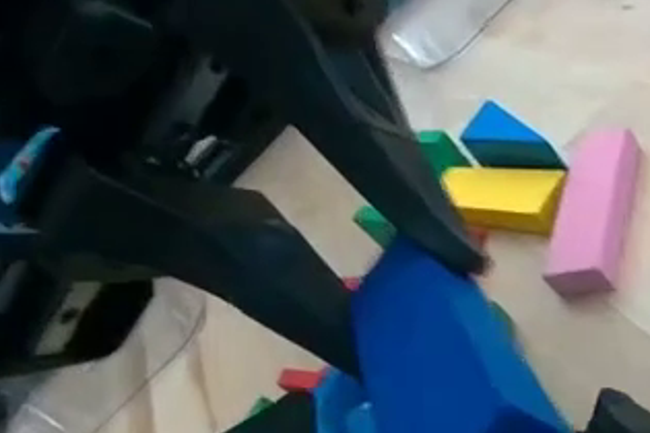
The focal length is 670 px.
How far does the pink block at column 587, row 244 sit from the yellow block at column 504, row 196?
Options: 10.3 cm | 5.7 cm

5.7 cm

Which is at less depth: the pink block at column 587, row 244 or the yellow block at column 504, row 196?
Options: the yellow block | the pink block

the pink block

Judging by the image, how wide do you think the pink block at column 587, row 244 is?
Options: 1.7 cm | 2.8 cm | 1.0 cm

2.8 cm

